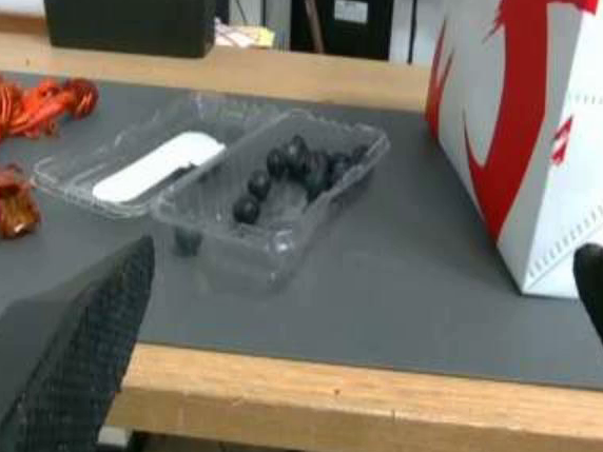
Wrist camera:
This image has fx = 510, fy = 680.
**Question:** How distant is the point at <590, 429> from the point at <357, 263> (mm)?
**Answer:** 154 mm

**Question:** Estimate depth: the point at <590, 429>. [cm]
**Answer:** 23.7 cm

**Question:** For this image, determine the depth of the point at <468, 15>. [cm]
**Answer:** 41.0 cm

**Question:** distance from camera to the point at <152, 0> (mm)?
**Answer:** 735 mm

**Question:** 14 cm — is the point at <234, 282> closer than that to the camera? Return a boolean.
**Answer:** false

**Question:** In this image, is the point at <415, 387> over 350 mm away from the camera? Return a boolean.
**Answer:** false

